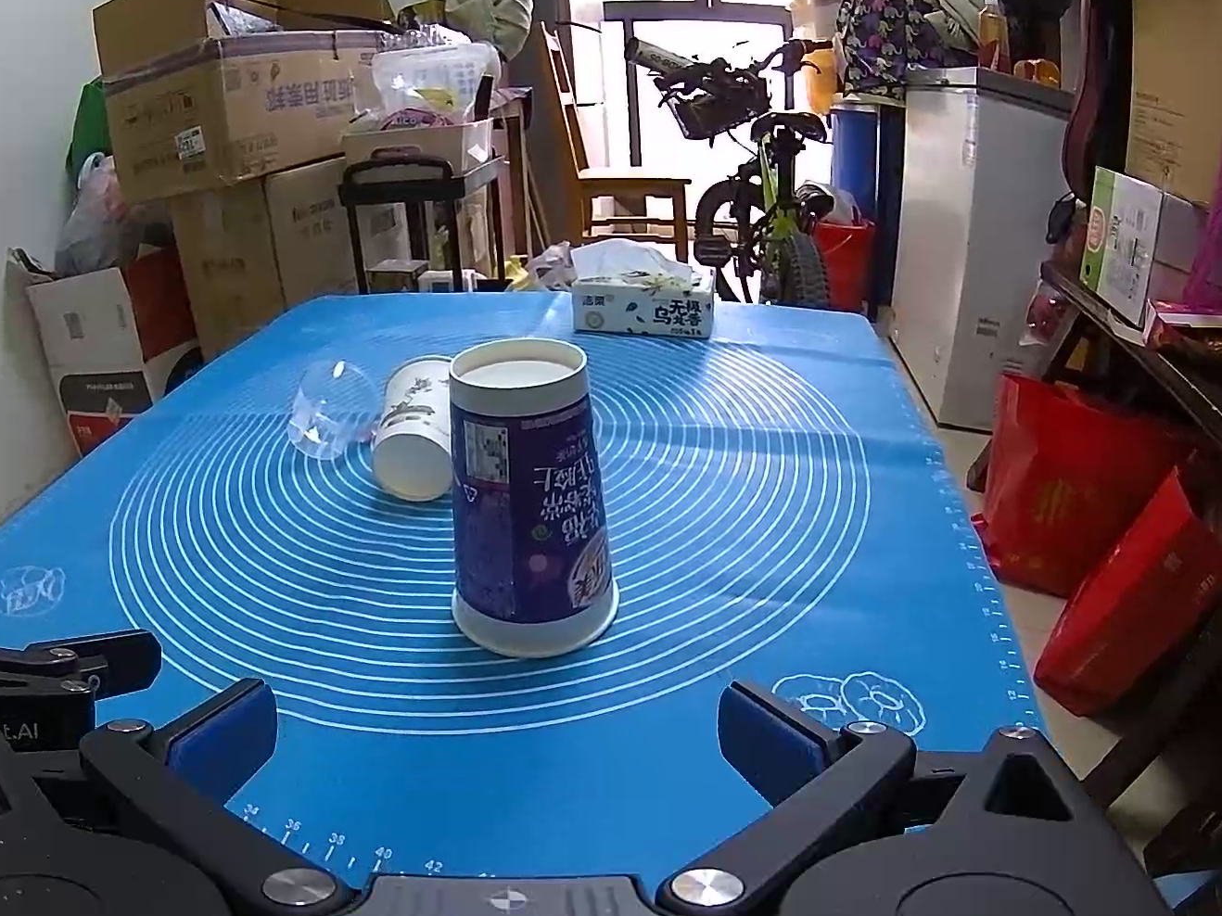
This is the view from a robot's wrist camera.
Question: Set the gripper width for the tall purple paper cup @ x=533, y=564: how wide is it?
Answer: The tall purple paper cup @ x=533, y=564: about 2.4 in.

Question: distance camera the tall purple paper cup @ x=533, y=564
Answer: The tall purple paper cup @ x=533, y=564 sits about 11.1 in away.

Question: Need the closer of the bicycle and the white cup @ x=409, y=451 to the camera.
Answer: Looks like the white cup.

